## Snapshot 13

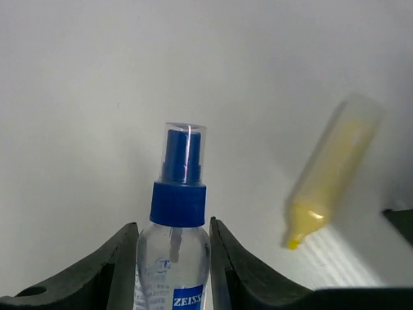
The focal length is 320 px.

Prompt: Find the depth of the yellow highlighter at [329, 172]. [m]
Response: 0.201 metres

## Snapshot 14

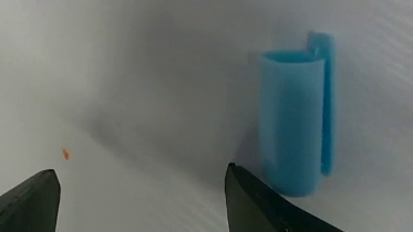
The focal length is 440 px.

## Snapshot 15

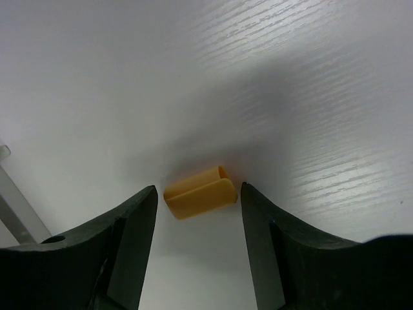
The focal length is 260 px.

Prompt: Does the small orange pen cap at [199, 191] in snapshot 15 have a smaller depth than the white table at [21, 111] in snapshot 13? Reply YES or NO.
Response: YES

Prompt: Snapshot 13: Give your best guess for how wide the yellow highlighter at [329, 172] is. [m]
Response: 0.029 metres

